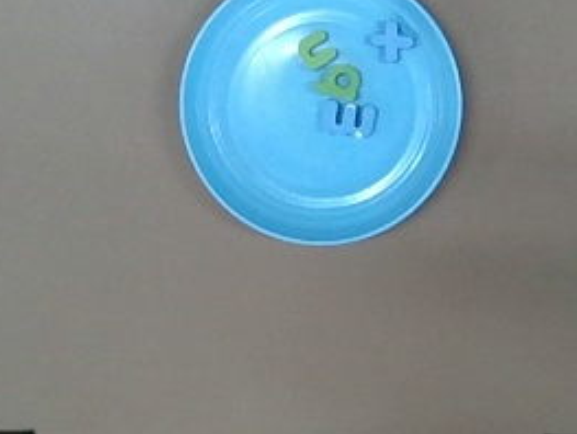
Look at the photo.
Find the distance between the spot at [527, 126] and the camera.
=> 0.615 meters
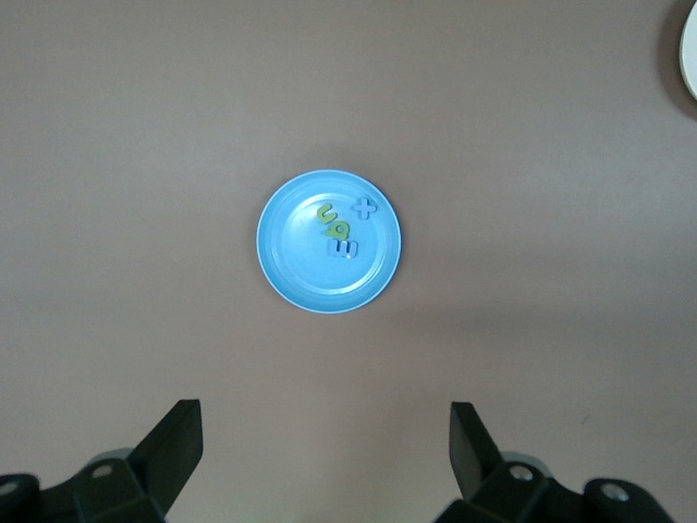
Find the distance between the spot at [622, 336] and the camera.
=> 0.622 meters
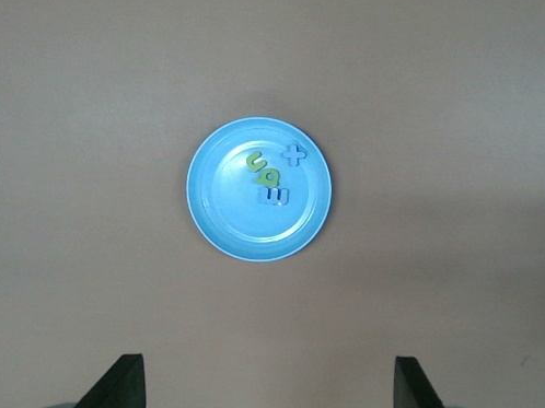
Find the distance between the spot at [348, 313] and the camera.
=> 0.624 meters
